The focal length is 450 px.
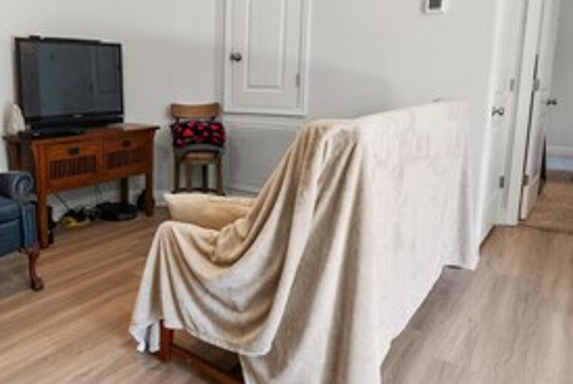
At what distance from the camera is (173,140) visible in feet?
11.5

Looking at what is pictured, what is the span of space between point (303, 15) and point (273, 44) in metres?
0.31

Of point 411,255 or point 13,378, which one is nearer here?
point 13,378

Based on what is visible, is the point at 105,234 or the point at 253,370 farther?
the point at 105,234

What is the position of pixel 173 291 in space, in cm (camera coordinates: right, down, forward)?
(-44, 36, 168)

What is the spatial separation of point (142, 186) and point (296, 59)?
1.69 m

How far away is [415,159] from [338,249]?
0.65 meters

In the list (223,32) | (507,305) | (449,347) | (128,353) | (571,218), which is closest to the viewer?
(128,353)

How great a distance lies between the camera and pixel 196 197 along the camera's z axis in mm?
1747

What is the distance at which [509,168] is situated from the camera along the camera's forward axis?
3960 mm

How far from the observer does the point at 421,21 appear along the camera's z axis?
304 centimetres

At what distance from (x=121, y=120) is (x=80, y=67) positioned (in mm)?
590

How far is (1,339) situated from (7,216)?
57cm

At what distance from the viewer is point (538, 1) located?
3708 millimetres

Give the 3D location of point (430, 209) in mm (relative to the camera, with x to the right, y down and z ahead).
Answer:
(529, 47, 2201)

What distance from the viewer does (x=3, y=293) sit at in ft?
6.97

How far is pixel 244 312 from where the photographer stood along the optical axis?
156 cm

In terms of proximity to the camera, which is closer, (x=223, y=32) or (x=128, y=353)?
(x=128, y=353)

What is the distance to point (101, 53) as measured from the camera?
3.13m

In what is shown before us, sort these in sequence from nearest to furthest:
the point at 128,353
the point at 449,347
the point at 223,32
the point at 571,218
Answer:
1. the point at 128,353
2. the point at 449,347
3. the point at 223,32
4. the point at 571,218

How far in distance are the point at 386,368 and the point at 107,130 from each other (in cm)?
222

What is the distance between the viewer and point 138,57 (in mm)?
3571

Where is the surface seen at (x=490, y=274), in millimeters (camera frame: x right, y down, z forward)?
(1035, 421, 3139)
